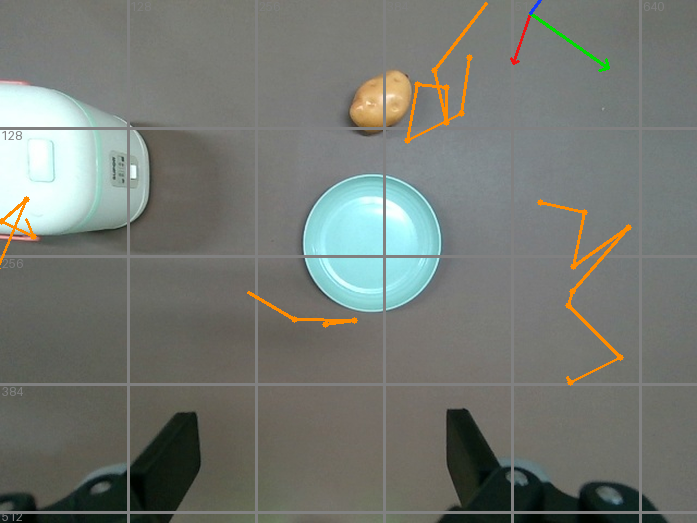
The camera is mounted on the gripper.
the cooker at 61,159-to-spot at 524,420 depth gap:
8 in
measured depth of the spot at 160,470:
4 in
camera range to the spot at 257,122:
24 in
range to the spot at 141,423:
26 in
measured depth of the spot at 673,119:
24 in
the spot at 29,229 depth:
18 in
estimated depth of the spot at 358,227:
24 in
